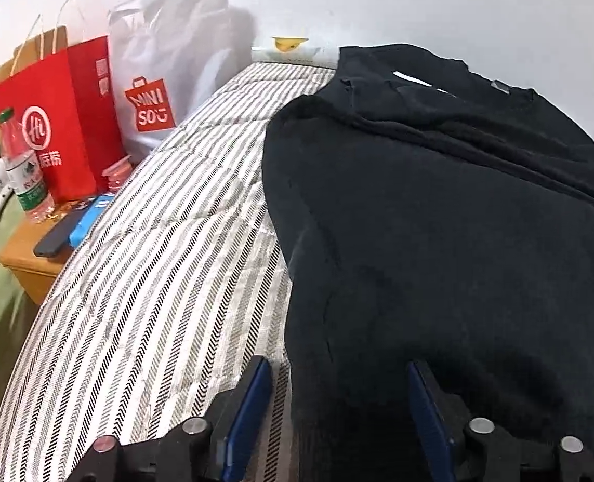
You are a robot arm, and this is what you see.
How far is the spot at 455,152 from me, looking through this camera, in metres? Roughly 0.242m from the viewpoint.
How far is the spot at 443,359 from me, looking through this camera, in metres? Roughly 0.117m from the viewpoint.
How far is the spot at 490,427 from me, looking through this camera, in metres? Roughly 0.062m from the viewpoint.
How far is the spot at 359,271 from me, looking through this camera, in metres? Roughly 0.149m from the viewpoint.
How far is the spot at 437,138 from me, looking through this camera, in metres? Roughly 0.251m from the viewpoint.
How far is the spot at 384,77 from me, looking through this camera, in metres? Roughly 0.369m from the viewpoint.
